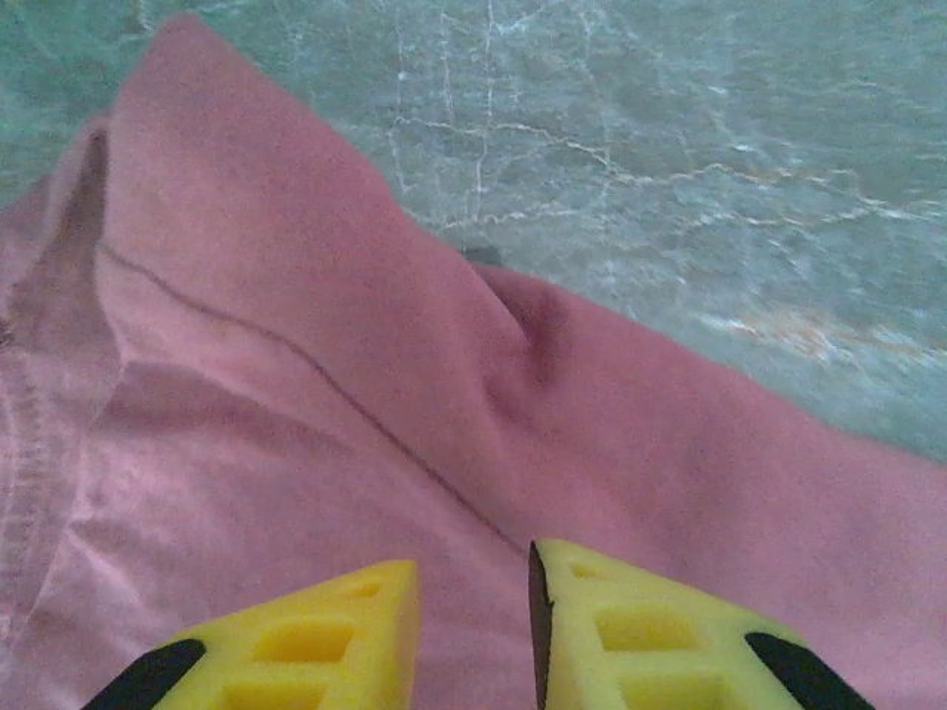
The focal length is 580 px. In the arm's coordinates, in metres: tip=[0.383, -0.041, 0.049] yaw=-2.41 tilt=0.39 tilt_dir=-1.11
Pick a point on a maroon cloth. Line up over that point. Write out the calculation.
Maroon cloth: pixel (281, 388)
Where the gripper would land: (458, 503)
Offset right in the picture ≈ -0.037 m
Offset up in the picture ≈ 0.026 m
Picture right, in the arm's axes = (cos(yaw), sin(yaw)) = (cos(-2.41), sin(-2.41)) = (-0.744, -0.668)
Picture up, in the arm's axes = (-sin(yaw), cos(yaw)) = (0.668, -0.744)
Move = offset right × picture right + offset up × picture up = -0.037 × (-0.744, -0.668) + 0.026 × (0.668, -0.744) = (0.045, 0.005) m
New position = tip + move = (0.383, -0.041) + (0.045, 0.005) = (0.428, -0.036) m
Distance to move = √(0.045² + 0.005²) = 0.045 m
Already lined up (within 0.02 m)? 0.045 ≥ 0.02, so no
